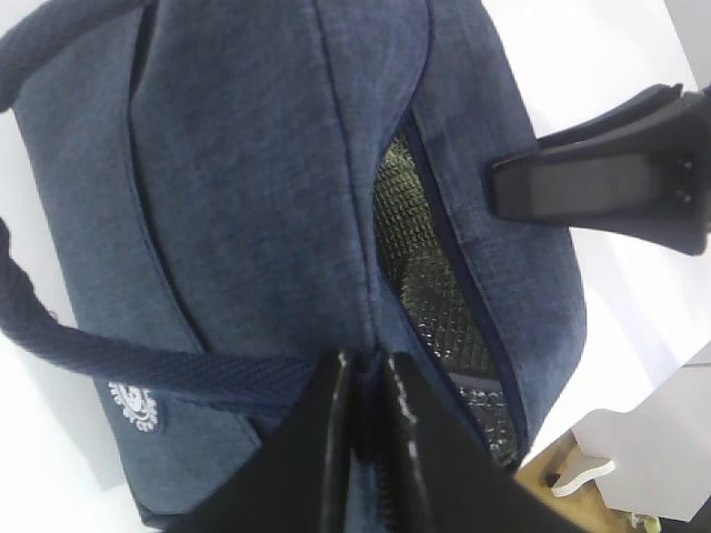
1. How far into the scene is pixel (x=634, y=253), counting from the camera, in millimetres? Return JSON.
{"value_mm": 543}
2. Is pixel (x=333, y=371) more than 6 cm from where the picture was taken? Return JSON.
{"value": true}
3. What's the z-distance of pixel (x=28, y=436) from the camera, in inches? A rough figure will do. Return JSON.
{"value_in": 10}
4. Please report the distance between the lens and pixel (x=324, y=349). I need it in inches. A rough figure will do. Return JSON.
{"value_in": 5}
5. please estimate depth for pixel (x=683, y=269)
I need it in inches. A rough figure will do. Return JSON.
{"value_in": 23}
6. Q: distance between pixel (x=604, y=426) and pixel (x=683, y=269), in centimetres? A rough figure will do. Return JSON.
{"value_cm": 57}
